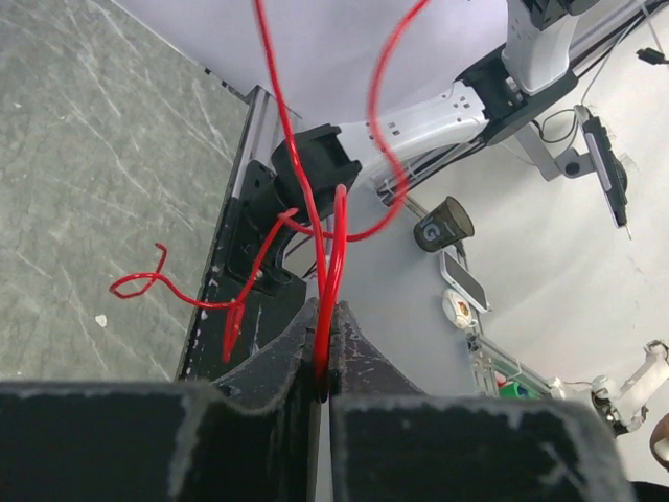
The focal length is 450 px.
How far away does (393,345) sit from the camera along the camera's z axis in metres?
0.64

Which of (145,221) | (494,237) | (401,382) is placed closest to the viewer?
(401,382)

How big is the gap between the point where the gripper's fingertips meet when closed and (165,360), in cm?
29.1

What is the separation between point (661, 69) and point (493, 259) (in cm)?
63.2

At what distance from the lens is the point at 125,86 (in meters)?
0.53

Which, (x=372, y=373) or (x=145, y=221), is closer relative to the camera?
(x=372, y=373)

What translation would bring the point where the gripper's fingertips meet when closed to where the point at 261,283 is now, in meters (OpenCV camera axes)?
(-0.079, 0.018, 0.358)

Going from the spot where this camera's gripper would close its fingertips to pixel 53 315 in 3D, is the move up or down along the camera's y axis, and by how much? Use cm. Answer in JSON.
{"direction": "down", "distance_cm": 3.0}

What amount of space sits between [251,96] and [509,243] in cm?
88.6

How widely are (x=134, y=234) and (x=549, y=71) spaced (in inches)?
18.47

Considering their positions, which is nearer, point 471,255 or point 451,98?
point 451,98

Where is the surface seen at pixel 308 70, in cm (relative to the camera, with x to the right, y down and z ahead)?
(-4.0, -28.8, 72.2)

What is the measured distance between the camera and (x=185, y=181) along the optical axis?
518mm

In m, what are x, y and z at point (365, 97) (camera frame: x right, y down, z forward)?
(0.052, -0.256, 0.755)

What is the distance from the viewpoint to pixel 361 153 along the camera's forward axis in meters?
0.49

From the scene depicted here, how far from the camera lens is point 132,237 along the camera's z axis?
1.407ft

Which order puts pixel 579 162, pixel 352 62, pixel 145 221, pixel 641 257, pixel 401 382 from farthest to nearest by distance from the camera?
pixel 641 257 > pixel 579 162 > pixel 352 62 > pixel 145 221 > pixel 401 382

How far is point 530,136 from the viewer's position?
78.0cm

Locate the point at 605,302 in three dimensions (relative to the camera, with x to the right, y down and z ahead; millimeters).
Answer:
(955, 182, 1547)

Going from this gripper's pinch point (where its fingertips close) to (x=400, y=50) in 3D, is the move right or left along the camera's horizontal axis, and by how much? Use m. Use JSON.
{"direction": "right", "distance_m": 0.105}

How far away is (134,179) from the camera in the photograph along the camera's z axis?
467mm

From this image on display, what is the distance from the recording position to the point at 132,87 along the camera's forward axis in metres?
0.53

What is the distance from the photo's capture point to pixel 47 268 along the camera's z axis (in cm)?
36.0

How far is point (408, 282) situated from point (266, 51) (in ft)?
1.42

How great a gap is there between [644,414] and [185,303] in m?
0.90

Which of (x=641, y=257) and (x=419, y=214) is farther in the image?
(x=641, y=257)

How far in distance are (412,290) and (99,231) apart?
0.50 meters
